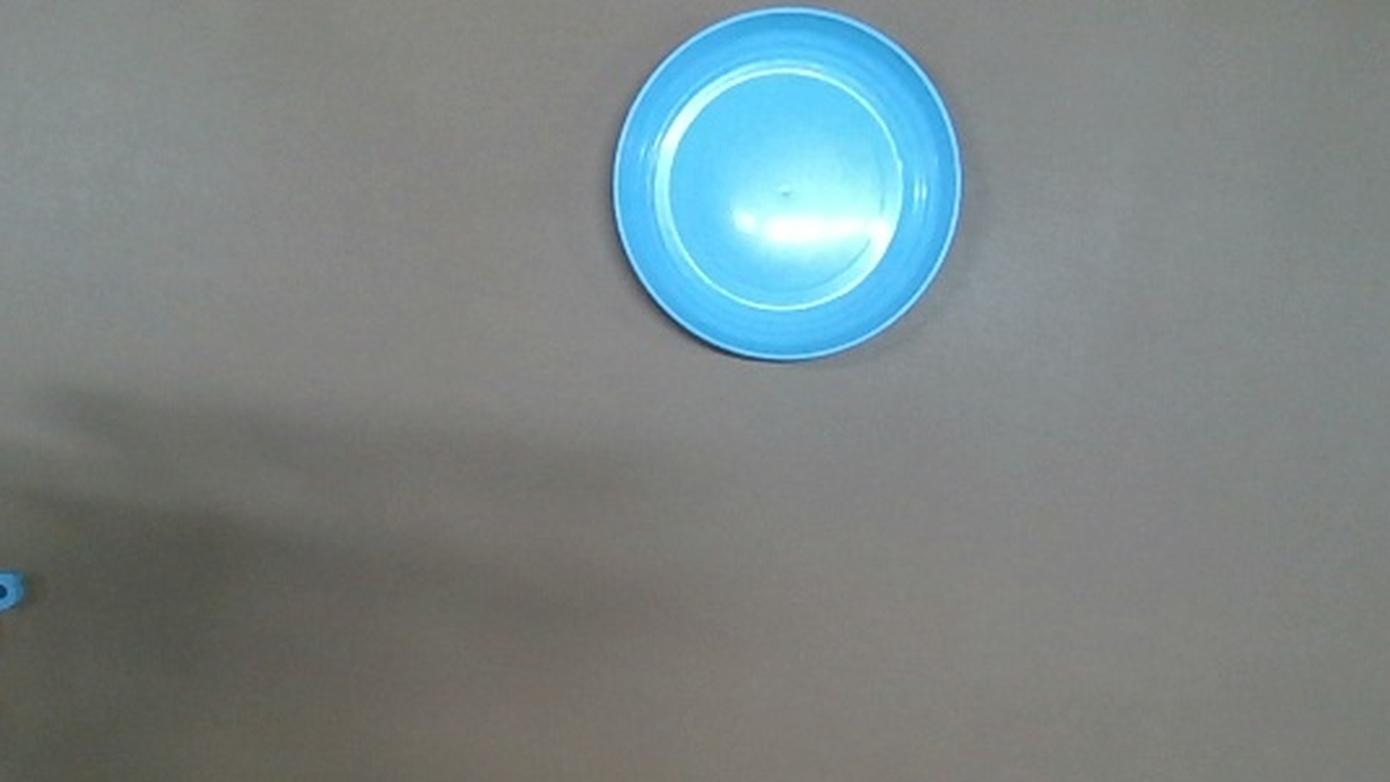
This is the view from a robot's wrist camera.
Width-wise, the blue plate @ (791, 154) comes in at 8 in.
